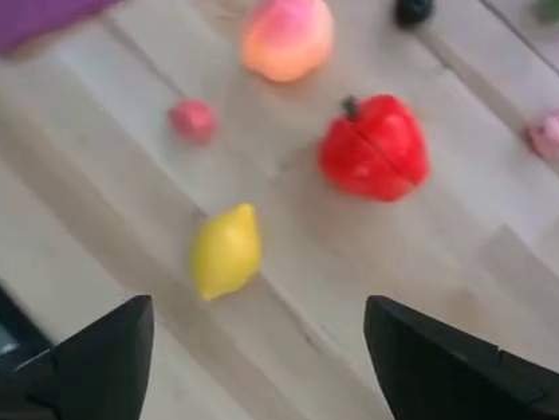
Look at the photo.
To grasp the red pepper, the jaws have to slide right.
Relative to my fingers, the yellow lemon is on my left.
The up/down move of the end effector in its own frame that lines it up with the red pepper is 2.0 centimeters up.
